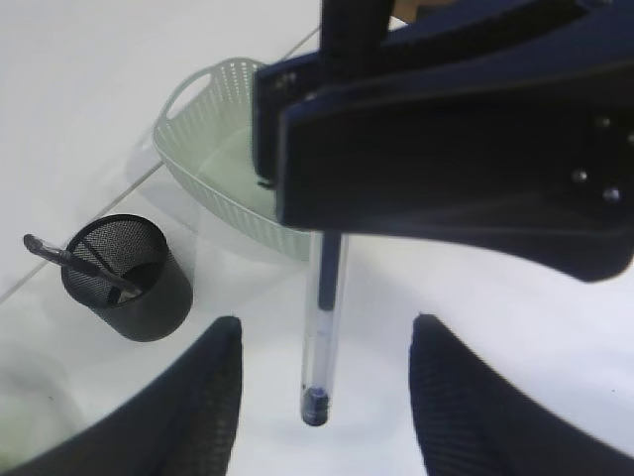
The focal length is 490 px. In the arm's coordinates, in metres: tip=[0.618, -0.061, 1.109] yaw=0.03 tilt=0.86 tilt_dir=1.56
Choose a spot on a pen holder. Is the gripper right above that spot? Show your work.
Pen holder: at (128, 278)
Going straight down, the gripper lands at: (304, 445)
Error right in the picture ≈ -0.177 m
Error up in the picture ≈ 0.148 m
Picture right, in the arm's axes = (cos(yaw), sin(yaw)) = (cos(0.03), sin(0.03)) = (1.000, 0.030)
Picture up, in the arm's axes = (-sin(yaw), cos(yaw)) = (-0.030, 1.000)
Move = error right × picture right + error up × picture up = -0.177 × (1.000, 0.030) + 0.148 × (-0.030, 1.000) = (-0.181, 0.143) m
Goal = tip + move = (0.618, -0.061) + (-0.181, 0.143) = (0.437, 0.082) m
Distance to move = √((-0.181)² + 0.143²) = 0.231 m
Lined up (within 0.02 m)? 0.231 ≥ 0.02, so no
